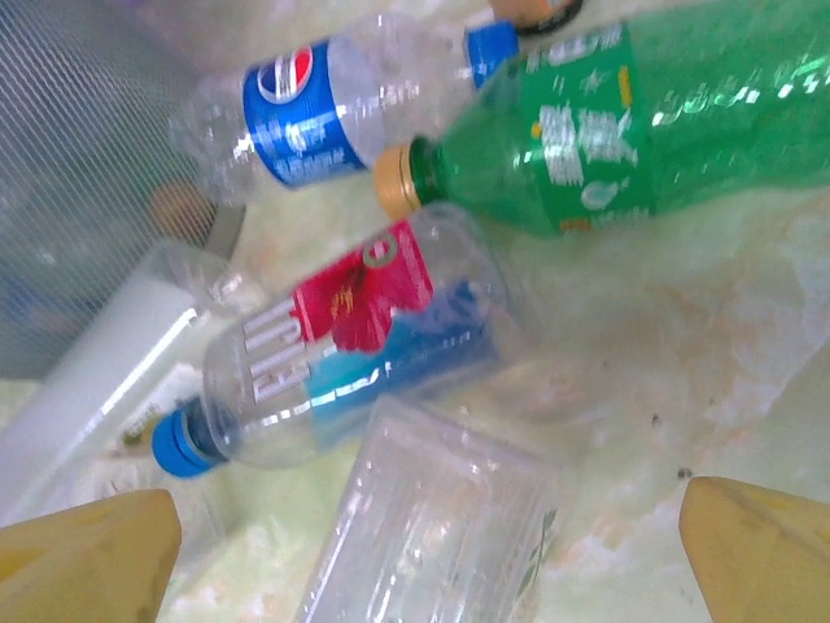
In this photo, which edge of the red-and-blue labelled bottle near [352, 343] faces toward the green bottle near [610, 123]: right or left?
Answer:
right
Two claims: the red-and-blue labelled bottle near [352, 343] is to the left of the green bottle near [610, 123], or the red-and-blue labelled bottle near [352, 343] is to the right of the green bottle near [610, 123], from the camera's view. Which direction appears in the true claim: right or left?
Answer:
left
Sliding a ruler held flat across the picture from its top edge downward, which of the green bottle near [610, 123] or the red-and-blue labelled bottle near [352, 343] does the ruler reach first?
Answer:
the green bottle
